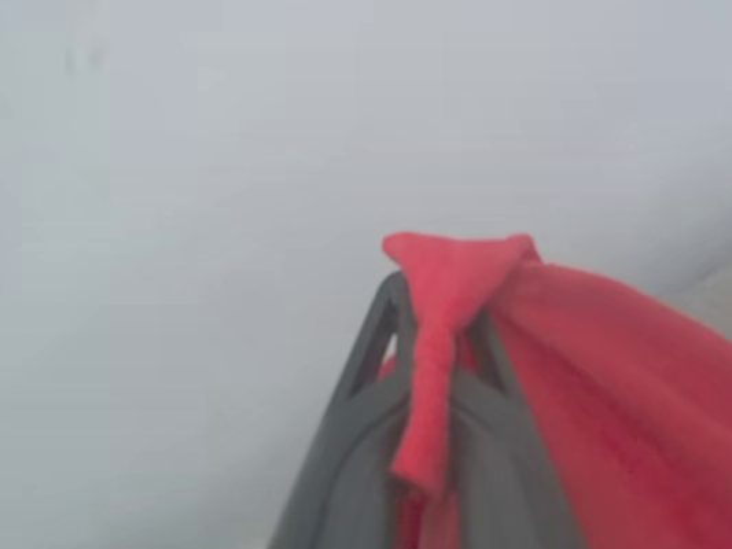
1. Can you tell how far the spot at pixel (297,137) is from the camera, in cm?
40.6 centimetres
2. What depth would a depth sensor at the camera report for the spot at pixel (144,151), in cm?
38.1 centimetres
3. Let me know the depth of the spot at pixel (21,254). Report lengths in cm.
38.8 centimetres
